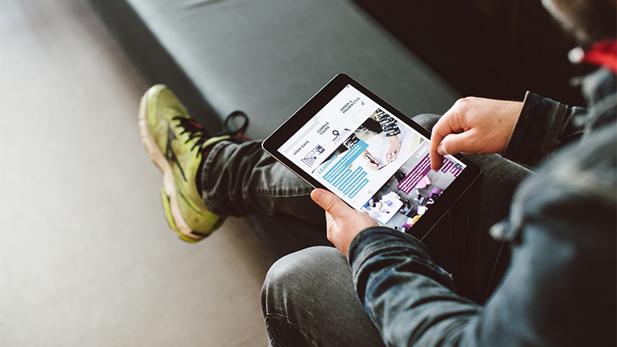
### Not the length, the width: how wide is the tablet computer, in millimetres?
roughly 138 mm

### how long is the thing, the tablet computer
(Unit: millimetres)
Roughly 238 mm at its longest.

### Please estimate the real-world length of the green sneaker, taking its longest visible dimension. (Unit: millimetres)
It measures roughly 267 mm.

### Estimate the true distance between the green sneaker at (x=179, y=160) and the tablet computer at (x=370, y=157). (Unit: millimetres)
Roughly 359 mm in a straight line.

